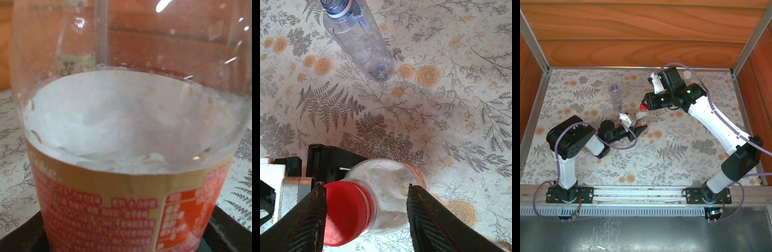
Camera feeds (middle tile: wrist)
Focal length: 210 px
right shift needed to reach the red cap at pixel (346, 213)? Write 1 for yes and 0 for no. 0
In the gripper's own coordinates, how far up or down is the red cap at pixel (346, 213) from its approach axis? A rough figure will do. Down: 0.01 meters
